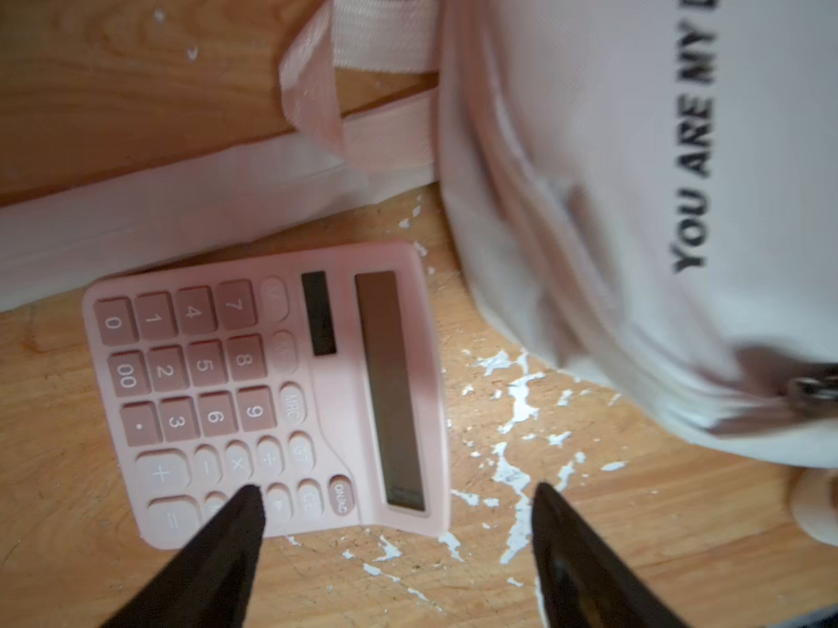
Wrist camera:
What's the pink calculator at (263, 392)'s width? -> Around 5.8 inches, I'd say.
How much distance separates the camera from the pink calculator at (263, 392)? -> It's 6.0 inches away.
